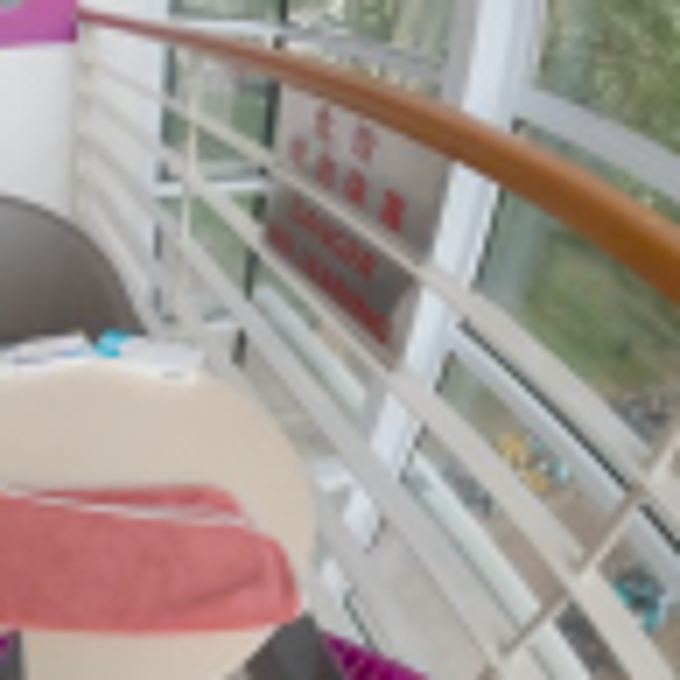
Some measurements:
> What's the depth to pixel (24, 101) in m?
Looks like 2.13 metres.
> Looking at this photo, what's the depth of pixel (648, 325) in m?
Approximately 1.55 metres.
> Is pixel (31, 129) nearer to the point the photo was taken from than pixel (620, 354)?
no
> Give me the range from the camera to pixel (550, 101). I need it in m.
About 1.53 metres from the camera.
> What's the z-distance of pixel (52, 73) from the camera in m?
2.14 metres or so.
